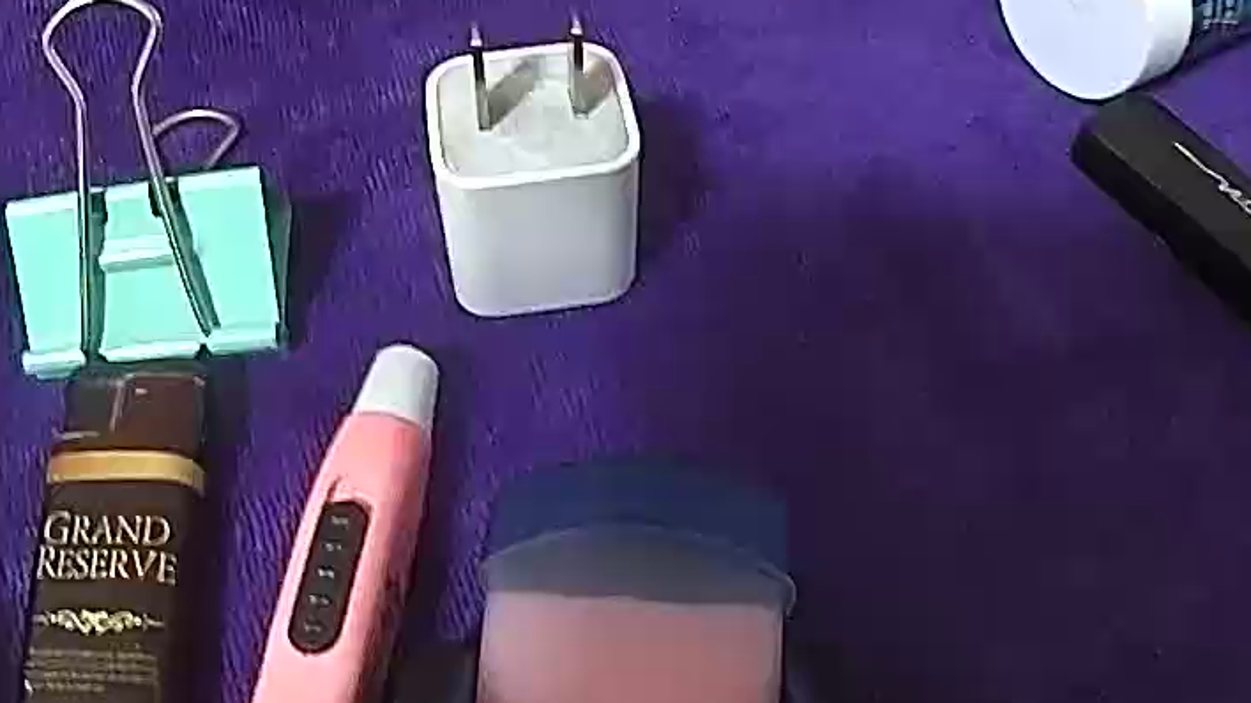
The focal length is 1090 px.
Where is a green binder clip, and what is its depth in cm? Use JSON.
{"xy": [168, 269], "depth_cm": 14.4}
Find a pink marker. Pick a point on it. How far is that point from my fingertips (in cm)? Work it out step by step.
Where the fingertips would meet: at (627, 682), depth ≈ 13.1 cm
Pink marker: at (356, 541), depth ≈ 12.1 cm
Ahead = object depth - fingertip depth = 12.1 - 13.1 = -1.0 cm
Right of the fingertips ≈ -3.1 cm
Down from the fingertips ≈ -1.9 cm
Straight-line distance = √(ahead² + right² + down²) = √((-1.0)² + (-3.1)² + (-1.9)²) = 3.8 cm
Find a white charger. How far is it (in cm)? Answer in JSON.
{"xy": [532, 133], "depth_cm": 13.8}
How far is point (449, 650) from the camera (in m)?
0.116
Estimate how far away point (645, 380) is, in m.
0.151
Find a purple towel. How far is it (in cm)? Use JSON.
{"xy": [1179, 643], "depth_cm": 13.1}
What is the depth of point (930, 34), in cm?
19.2
